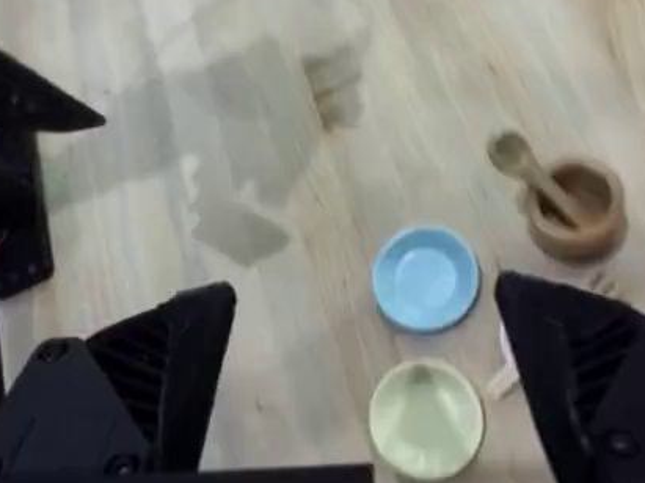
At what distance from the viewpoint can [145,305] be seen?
0.512 meters

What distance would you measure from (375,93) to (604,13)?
0.186 metres

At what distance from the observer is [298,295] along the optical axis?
0.462 m

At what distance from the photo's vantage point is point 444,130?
44.8 cm

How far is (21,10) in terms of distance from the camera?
26.03 inches

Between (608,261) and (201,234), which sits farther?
(201,234)

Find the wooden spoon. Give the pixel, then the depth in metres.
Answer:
(532,173), 0.345 metres

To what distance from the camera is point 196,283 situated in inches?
19.62

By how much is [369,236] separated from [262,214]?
98mm

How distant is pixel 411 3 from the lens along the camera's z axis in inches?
19.14

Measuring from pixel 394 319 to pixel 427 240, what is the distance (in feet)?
0.208

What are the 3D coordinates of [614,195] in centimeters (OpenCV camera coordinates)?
(17.8, -2.8, 33.9)

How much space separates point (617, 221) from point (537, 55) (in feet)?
0.544

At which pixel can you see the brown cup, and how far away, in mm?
(575, 210), 357 mm

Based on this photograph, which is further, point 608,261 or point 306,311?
point 306,311

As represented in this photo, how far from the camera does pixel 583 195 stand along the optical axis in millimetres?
362

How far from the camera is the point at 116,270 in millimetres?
532

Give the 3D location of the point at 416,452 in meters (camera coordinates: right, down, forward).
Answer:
(0.065, 0.147, 0.396)

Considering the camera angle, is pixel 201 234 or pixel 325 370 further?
pixel 201 234
